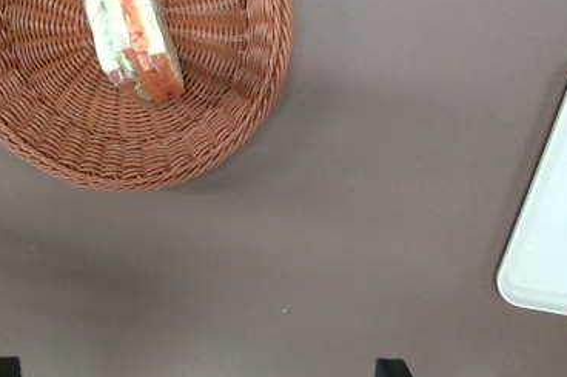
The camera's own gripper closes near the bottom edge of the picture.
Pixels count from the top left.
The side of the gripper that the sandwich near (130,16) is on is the left.
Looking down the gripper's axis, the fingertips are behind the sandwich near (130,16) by 11.9 inches.
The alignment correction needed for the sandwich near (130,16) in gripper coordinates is 2.9 inches to the left and 4.8 inches up.
